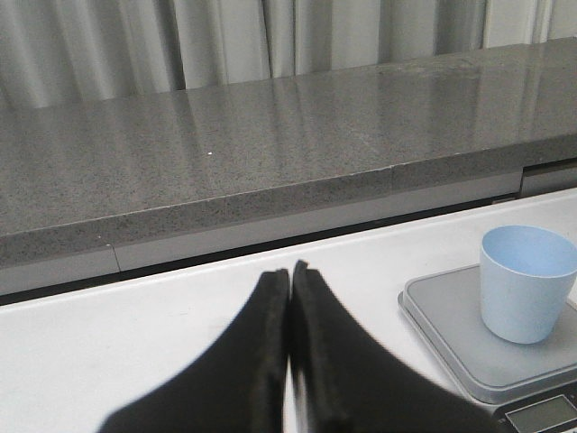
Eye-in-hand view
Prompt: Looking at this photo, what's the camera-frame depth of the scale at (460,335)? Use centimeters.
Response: 40.3 centimeters.

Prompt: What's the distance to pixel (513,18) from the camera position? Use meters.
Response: 1.211 meters.

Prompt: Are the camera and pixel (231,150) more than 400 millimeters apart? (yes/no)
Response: Yes.

